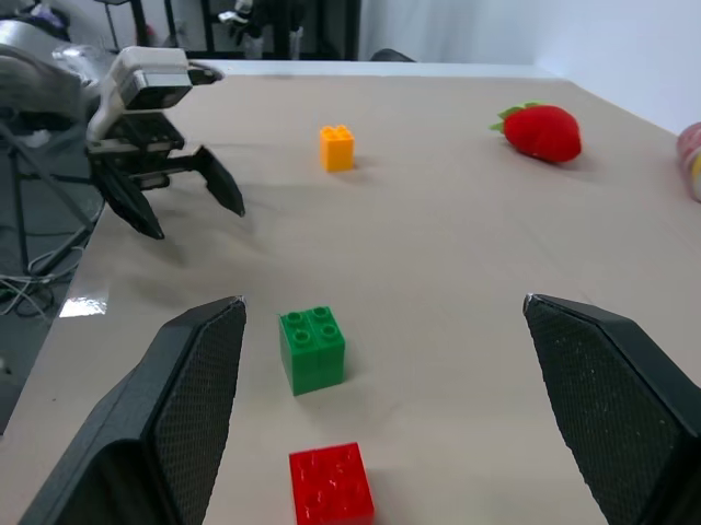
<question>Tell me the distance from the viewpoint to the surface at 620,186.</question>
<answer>48.6 cm.</answer>
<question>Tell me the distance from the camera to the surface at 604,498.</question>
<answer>7.3 cm.</answer>
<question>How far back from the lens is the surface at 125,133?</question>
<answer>32.6 cm.</answer>
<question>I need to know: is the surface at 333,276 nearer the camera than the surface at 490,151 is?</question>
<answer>Yes.</answer>
